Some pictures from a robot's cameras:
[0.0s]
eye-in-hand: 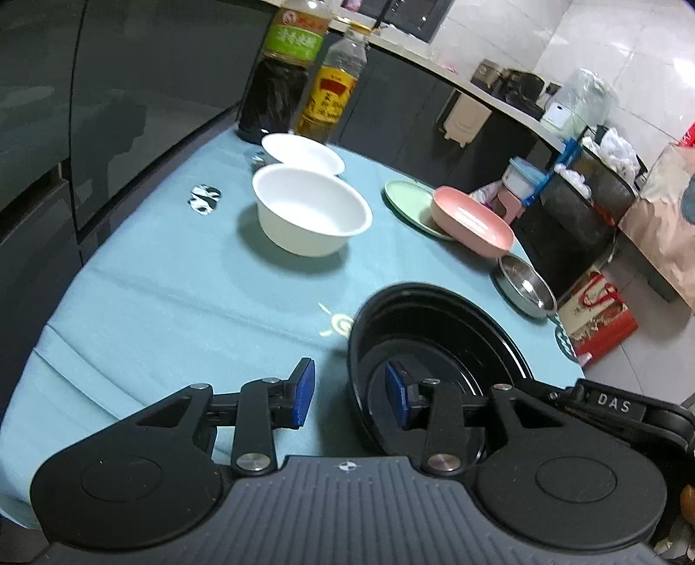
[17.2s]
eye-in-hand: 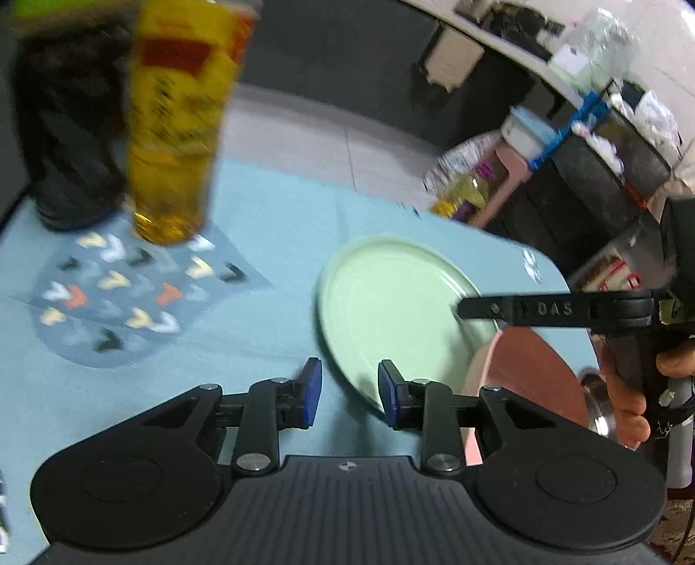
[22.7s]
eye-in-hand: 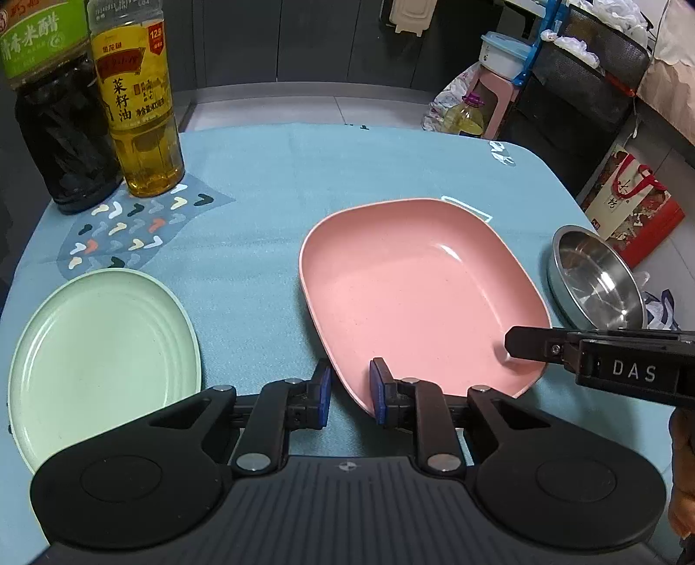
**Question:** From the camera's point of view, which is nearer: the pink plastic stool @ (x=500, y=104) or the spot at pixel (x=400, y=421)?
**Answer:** The spot at pixel (x=400, y=421).

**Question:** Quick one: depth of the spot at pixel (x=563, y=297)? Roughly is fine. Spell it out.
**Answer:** Two hundred seven millimetres.

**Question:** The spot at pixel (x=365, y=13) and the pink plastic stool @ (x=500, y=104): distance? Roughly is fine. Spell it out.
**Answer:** Seven hundred thirty-six millimetres.

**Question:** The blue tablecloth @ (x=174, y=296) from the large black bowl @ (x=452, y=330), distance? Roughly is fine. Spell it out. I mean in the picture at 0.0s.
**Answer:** Two hundred twenty-four millimetres.

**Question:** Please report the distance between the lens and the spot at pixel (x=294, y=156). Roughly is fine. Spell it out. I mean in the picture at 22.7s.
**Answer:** Two hundred seventy-two millimetres.

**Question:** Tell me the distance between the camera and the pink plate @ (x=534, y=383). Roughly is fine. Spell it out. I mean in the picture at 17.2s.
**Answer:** One hundred eighty-three millimetres.

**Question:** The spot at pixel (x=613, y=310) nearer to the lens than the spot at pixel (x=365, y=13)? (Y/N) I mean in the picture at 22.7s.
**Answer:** Y.

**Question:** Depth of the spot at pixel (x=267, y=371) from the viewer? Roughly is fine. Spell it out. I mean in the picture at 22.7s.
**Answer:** One hundred sixty-six millimetres.

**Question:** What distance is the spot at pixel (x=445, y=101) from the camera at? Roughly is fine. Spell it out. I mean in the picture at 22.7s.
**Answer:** One thousand one hundred eighty-six millimetres.

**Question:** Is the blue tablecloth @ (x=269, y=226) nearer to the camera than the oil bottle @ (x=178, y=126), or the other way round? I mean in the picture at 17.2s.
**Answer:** The oil bottle.

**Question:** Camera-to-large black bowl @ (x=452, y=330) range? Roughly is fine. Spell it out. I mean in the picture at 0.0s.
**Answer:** Two hundred sixty-seven millimetres.

